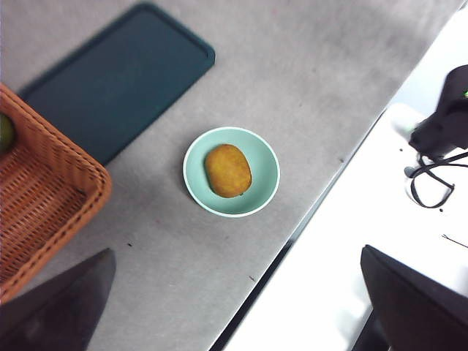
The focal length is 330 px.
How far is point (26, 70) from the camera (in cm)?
48.5
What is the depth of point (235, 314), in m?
0.407
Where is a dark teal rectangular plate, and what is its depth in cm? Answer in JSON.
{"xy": [117, 77], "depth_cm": 49.7}
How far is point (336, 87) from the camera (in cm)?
54.9
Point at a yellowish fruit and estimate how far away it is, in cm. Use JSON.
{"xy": [227, 170], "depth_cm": 42.8}
